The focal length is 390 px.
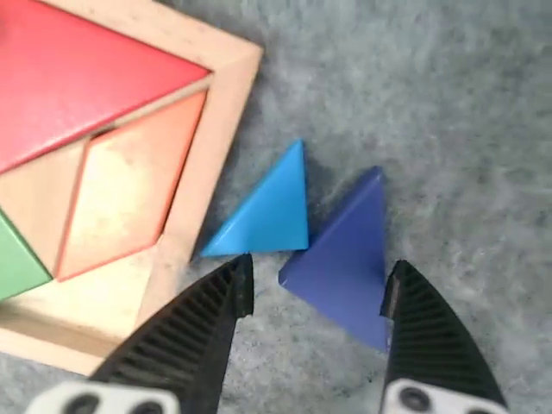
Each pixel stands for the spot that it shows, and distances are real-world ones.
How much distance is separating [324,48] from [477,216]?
7.0 centimetres

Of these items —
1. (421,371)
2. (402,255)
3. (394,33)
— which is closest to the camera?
(421,371)

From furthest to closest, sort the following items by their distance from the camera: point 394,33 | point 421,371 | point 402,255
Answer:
point 402,255 > point 394,33 > point 421,371

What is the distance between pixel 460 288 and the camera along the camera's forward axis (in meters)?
0.133

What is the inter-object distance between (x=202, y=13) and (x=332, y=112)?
44 millimetres

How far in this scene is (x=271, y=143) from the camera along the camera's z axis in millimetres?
115

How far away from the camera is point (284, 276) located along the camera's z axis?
125mm

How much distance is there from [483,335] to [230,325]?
3.68 inches

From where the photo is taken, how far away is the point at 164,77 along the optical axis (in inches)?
3.92

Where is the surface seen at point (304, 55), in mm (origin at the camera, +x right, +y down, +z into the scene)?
(9, -40, 106)

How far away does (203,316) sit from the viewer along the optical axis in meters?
0.095

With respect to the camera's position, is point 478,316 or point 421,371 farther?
point 478,316

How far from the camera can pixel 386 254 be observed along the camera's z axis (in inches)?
5.05

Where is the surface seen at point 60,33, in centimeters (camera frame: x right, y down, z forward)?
(-5.2, -4.1, 9.6)

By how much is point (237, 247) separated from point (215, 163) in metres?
0.028

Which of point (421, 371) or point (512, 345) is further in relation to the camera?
point (512, 345)

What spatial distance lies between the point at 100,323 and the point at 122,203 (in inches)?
1.95

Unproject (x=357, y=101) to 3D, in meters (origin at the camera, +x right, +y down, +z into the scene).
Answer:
(0.024, -0.028, 0.110)

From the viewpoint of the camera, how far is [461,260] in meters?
0.129

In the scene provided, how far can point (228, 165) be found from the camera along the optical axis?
0.117 meters

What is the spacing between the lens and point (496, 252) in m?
0.128

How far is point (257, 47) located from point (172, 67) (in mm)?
22
